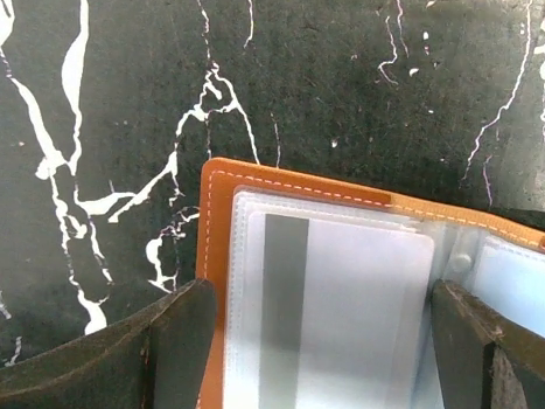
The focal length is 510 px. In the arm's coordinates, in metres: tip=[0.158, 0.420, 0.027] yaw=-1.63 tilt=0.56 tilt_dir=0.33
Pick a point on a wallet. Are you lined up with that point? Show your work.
Wallet: at (326, 252)
Going straight down, the gripper lands at: (320, 289)
Error right in the image ≈ 0.001 m
Error up in the image ≈ 0.012 m
Image right, in the arm's axes = (cos(yaw), sin(yaw)) = (cos(-1.63), sin(-1.63)) = (-0.059, -0.998)
Image up, in the arm's axes = (-sin(yaw), cos(yaw)) = (0.998, -0.059)
Move = error right × image right + error up × image up = 0.001 × (-0.059, -0.998) + 0.012 × (0.998, -0.059) = (0.012, -0.002) m
Target = tip + move = (0.158, 0.420) + (0.012, -0.002) = (0.170, 0.418) m
Length of the move = √(0.012² + (-0.002)²) = 0.012 m
Lined up (within 0.02 m)? 0.012 < 0.02, so yes
